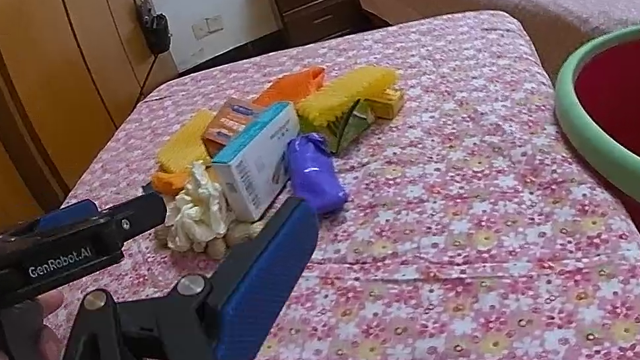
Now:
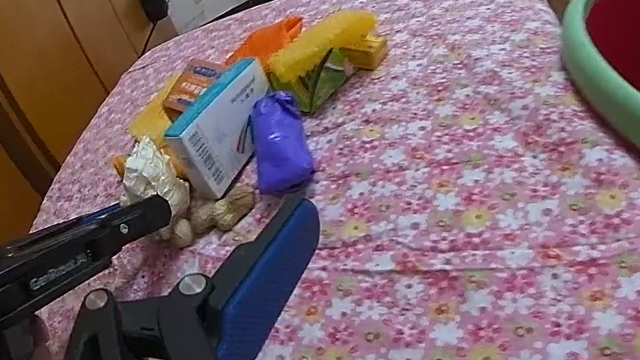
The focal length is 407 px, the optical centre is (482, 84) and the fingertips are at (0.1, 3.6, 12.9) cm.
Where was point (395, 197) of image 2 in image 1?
[418, 223]
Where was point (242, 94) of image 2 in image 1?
[279, 132]
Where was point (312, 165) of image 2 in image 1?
[344, 196]
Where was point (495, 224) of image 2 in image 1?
[500, 244]
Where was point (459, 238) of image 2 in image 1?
[471, 254]
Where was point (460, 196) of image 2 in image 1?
[471, 222]
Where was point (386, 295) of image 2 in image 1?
[412, 298]
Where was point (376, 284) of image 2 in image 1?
[403, 290]
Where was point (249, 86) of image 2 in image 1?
[284, 127]
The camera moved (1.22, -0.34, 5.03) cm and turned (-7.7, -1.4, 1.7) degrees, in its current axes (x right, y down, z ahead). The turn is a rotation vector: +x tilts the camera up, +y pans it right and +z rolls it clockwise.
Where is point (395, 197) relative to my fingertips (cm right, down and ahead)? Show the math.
Same point in image 1: (418, 223)
Lens distortion: small
Corrected for the turn = (418, 223) rotated by (7.7, 1.4, -1.7) degrees = (433, 166)
Disparity in x = 433 - 395 = 38 px
Pixels from centre = 433 - 482 = -49 px
Depth = (focal length * move right - pixels from centre * move ahead) / disparity = (407 * 1.22 - (-49) * 5.03) / 38 = (496.54 - (-246.47)) / 38 = 743.01 / 38 = 19.6 cm
Right of the camera: about -4.4 cm
Down from the camera: about 5.7 cm
Offset = (right, down, depth) - fingertips = (-4.4, 5.7, 19.6) - (0.1, 3.6, 12.9) = (-4.5, 2.1, 6.7) cm
Between the fingers? no
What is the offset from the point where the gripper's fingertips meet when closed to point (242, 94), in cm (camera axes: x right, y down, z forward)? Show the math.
Same point in image 1: (279, 132)
Lens distortion: too large to triangulate
Estimated depth: about 23.2 cm
Right of the camera: about -15.6 cm
Down from the camera: about 0.6 cm
Offset = (right, down, depth) - fingertips = (-15.6, 0.6, 23.2) - (0.1, 3.6, 12.9) = (-15.7, -3.0, 10.3) cm
Between the fingers? no
